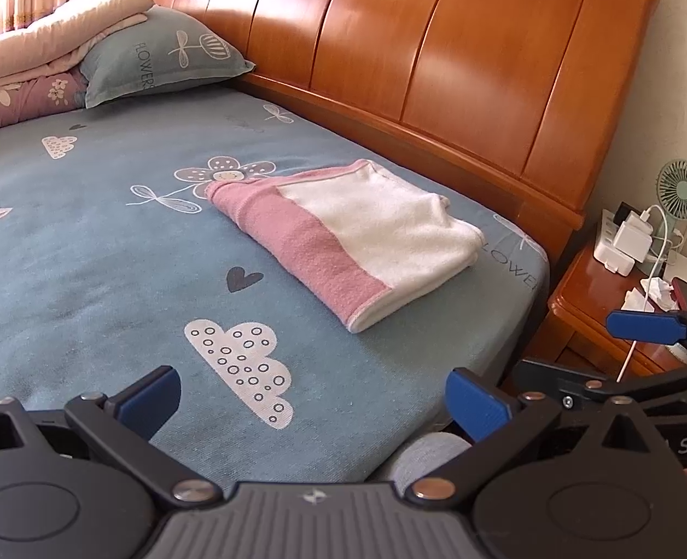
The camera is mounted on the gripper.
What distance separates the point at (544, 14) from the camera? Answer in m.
0.519

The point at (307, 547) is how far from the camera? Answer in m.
0.049

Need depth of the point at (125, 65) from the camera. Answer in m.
0.741

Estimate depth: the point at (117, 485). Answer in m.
0.055

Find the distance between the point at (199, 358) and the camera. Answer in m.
0.335

